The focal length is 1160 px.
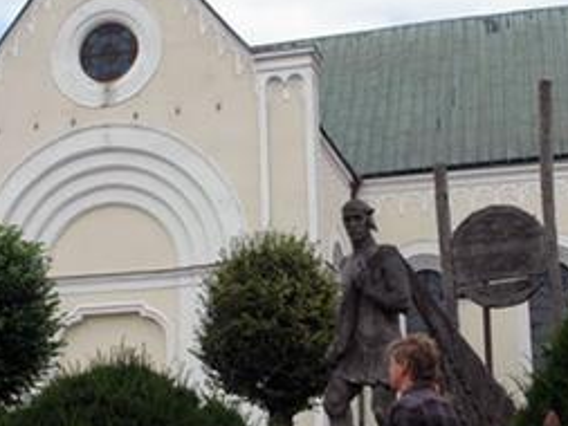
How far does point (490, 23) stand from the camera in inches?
1605

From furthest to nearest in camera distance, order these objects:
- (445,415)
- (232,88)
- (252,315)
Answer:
(232,88) → (252,315) → (445,415)

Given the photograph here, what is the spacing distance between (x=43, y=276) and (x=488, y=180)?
47.7ft

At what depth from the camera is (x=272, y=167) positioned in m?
30.3

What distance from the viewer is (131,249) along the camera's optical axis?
31.5 metres

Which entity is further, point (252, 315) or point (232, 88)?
point (232, 88)

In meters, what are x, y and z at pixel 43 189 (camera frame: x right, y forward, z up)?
(-6.64, 31.95, 0.65)

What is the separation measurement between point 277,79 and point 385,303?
20.7 metres

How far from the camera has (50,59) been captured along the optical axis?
107ft

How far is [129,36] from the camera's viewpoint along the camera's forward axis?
3244 cm

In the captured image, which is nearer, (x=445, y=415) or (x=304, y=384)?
(x=445, y=415)

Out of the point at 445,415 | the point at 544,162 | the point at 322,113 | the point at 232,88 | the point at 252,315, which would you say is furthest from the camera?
the point at 322,113

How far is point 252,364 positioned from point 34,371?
4780 mm

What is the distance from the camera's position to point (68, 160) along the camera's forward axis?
31.9 metres

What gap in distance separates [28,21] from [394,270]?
80.0 ft

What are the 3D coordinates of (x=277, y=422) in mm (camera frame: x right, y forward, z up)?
(-142, 24205, -4402)

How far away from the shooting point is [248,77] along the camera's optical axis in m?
31.1

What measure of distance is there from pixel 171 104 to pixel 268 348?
10.3m

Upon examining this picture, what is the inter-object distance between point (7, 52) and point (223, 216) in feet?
26.6

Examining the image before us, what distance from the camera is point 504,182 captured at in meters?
34.1

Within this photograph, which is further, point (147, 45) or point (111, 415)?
point (147, 45)

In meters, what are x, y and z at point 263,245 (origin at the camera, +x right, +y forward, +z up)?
(-0.44, 24.84, -0.70)

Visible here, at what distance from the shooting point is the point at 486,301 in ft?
43.1
